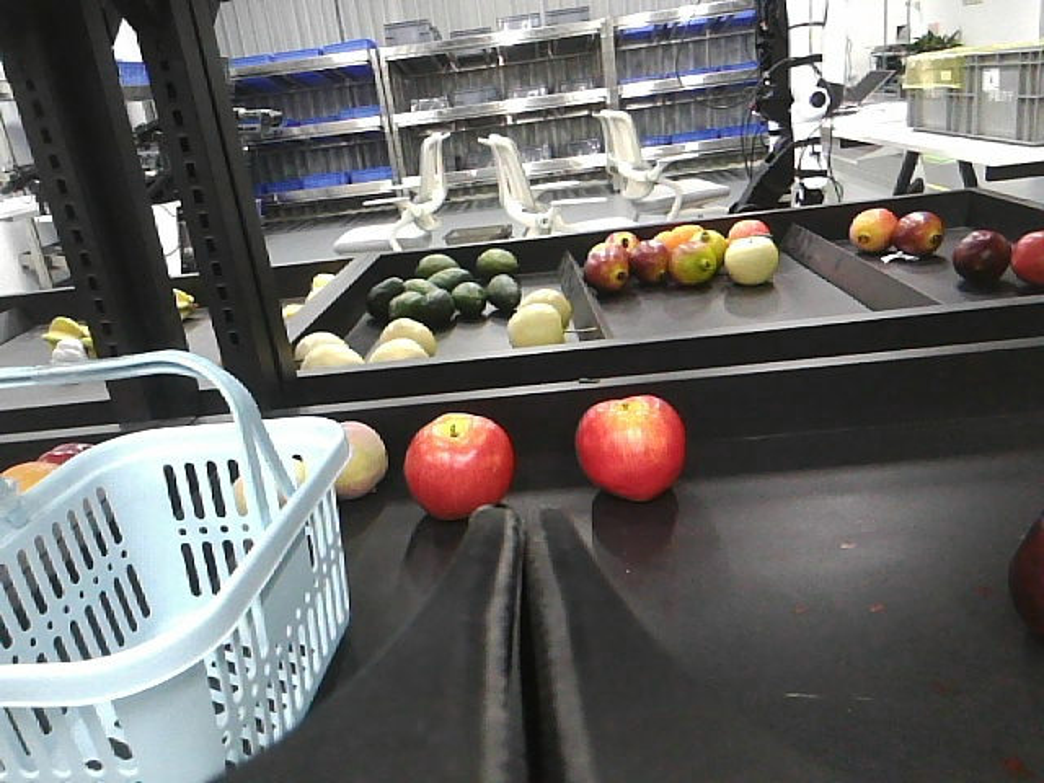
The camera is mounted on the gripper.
Switching sharp focus from the dark red apple near (984, 252) to the brighter red apple near (632, 436), should the focus distance move farther or nearer?
nearer

If the brighter red apple near (632, 436) and the dark red apple near (984, 252) were packed in a box in reverse order from how the photo shows them, which side would the dark red apple near (984, 252) be on, left or right?
left

If a sheet slid horizontally across the camera's lens and covered the dark red apple near (984, 252) before the brighter red apple near (632, 436), which side did it come in from, left or right?
right

